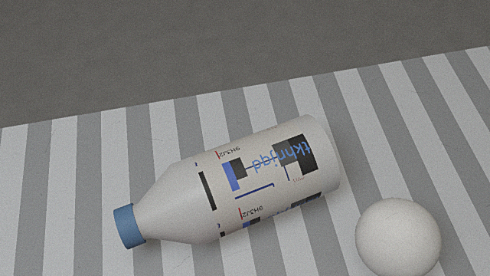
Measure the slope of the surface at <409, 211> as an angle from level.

22°

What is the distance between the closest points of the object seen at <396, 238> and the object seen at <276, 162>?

0.024 m

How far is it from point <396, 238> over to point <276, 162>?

0.091 m

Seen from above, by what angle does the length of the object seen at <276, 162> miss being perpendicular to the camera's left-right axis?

71°

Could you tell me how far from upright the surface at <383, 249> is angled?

41°

